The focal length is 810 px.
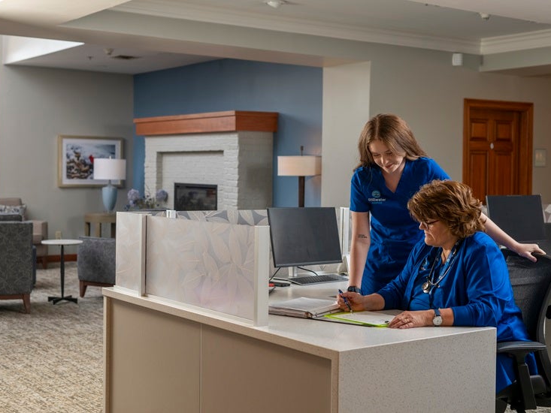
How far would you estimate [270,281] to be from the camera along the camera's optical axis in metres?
4.02

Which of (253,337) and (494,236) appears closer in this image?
(253,337)

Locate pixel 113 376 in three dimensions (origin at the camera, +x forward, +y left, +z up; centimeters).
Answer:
(346, 69, -73)

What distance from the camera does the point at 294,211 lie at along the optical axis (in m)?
4.25

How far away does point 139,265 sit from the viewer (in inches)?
128

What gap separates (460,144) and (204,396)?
17.6 ft

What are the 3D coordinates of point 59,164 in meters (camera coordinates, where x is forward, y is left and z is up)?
(11.14, 2.98, 0.58)

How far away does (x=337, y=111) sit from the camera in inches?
290

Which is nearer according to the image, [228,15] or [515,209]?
[515,209]

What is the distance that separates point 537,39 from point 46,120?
6.69 m

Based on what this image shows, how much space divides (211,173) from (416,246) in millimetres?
6753

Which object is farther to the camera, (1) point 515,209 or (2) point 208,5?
(2) point 208,5

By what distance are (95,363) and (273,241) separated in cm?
183

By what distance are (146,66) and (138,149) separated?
4.65 ft

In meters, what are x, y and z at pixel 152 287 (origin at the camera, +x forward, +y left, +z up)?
(3.22, 0.49, -0.32)

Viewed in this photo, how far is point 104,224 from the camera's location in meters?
11.2

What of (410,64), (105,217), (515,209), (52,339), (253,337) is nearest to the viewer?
(253,337)

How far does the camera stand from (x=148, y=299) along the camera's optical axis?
317cm

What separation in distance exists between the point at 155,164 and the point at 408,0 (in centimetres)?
600

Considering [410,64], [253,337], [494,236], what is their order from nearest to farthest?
1. [253,337]
2. [494,236]
3. [410,64]

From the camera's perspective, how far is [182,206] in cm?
1026

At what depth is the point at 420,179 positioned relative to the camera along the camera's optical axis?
3.30 metres

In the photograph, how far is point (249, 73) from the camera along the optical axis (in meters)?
9.34
